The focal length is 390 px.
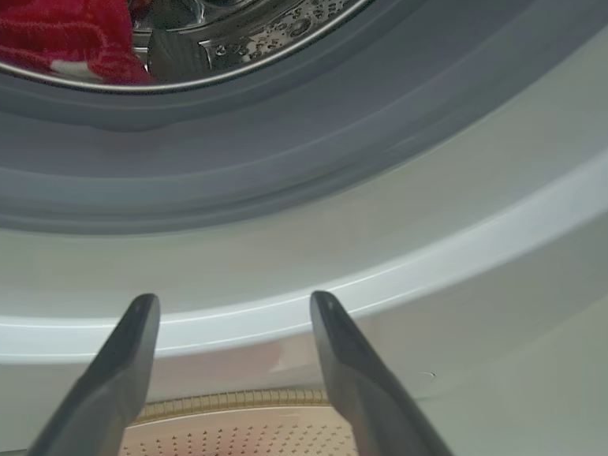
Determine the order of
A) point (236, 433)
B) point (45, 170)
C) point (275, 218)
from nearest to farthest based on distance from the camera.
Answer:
point (45, 170)
point (275, 218)
point (236, 433)

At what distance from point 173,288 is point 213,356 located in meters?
0.041

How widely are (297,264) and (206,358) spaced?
0.218 feet

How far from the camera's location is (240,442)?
0.277 meters

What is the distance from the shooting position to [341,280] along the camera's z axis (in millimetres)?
194

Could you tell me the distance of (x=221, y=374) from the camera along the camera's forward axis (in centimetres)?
20.8

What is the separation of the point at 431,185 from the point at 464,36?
0.060m

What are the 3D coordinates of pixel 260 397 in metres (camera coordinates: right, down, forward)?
(-0.028, 0.108, 0.245)

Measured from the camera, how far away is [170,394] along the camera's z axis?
0.216 meters

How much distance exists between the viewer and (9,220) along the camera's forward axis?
0.119m

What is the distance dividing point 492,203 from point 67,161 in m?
0.168

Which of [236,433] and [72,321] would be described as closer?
[72,321]

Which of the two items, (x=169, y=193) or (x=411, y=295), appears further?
(x=411, y=295)

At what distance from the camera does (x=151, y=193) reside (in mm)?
129

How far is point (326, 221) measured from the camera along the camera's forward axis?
168 millimetres

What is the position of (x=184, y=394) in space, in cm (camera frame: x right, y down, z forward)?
(-7.1, 10.0, 22.1)

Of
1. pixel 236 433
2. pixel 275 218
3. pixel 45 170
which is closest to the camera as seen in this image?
pixel 45 170

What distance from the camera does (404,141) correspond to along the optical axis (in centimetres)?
14.2

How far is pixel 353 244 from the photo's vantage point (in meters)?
0.184

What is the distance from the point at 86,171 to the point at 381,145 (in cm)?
10.0

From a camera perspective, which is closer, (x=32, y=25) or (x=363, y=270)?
(x=32, y=25)

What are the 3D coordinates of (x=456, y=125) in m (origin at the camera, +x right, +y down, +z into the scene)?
(0.050, -0.035, 0.143)

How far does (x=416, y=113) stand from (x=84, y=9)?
0.442ft
